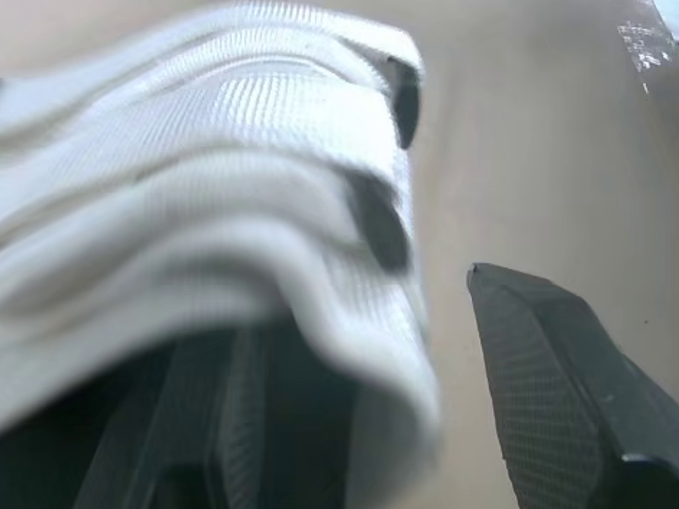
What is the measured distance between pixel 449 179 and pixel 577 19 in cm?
16.6

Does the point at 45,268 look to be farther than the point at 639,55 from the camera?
No

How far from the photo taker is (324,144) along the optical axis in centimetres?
6.0

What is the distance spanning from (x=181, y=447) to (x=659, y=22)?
13.55 inches

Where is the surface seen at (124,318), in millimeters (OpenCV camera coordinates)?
(-23, 7, 60)

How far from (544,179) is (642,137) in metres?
0.060

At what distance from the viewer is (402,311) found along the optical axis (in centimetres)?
6.4

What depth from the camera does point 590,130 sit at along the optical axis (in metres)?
0.221

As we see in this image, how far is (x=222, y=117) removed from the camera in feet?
0.200

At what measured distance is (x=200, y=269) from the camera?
5.9 centimetres

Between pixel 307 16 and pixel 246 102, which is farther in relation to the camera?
pixel 307 16

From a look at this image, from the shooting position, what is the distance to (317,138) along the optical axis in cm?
6.0

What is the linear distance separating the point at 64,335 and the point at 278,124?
0.033 m

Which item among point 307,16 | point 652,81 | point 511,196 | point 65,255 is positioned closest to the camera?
point 65,255

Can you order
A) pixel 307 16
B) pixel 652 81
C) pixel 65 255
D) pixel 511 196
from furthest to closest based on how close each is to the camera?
pixel 652 81 → pixel 511 196 → pixel 307 16 → pixel 65 255

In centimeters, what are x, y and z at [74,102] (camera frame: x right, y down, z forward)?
(-4.7, -2.7, 9.8)

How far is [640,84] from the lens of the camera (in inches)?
9.97

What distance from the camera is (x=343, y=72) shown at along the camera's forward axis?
0.272 ft

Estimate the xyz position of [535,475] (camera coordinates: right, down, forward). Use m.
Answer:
(0.022, 0.025, 0.065)

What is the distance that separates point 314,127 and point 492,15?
25.1 cm

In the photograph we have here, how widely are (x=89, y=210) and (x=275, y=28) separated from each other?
0.148 ft

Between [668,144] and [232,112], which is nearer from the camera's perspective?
[232,112]

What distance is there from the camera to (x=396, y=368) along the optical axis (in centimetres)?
6.1
